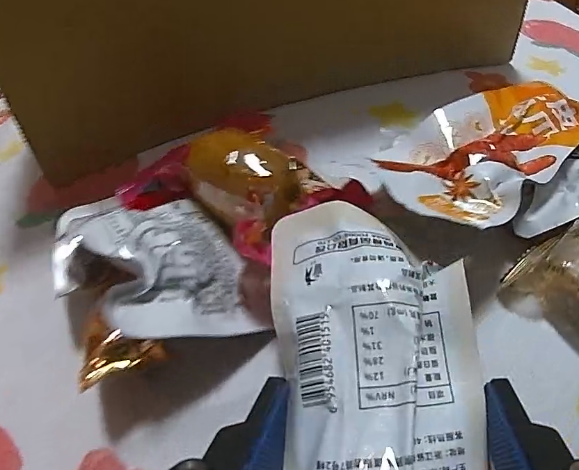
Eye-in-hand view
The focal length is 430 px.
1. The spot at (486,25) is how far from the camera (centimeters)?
About 22.4 centimeters.
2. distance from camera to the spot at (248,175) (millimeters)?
About 155 millimeters.
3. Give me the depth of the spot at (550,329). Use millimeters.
About 132 millimeters.
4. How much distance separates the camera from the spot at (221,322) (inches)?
About 5.4 inches.
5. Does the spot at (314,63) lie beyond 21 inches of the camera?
No.
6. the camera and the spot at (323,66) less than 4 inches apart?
No.
